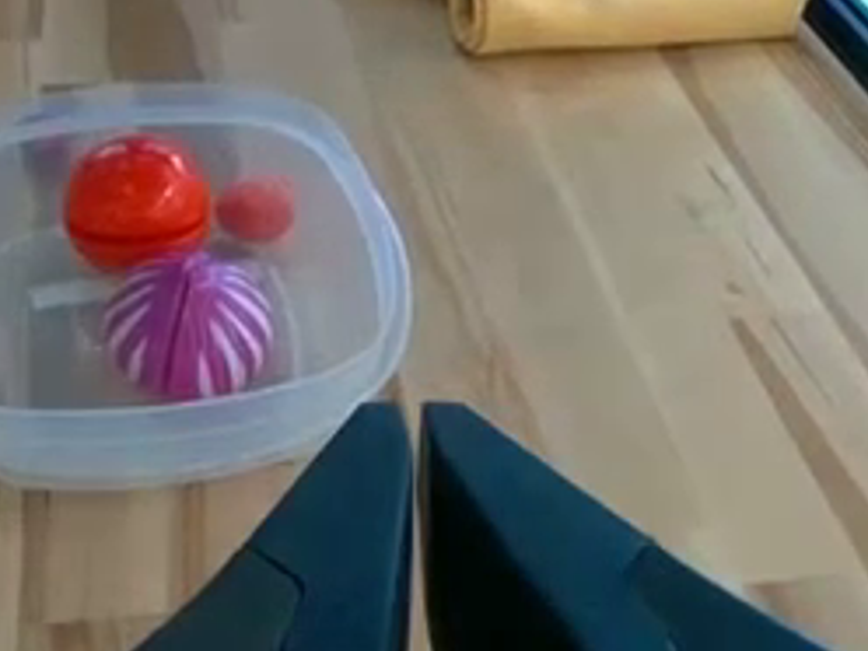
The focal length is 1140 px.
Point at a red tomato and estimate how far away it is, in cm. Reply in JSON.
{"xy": [138, 194], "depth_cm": 42.5}
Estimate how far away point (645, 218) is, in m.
0.49
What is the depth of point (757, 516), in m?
0.38
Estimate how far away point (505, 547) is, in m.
0.07
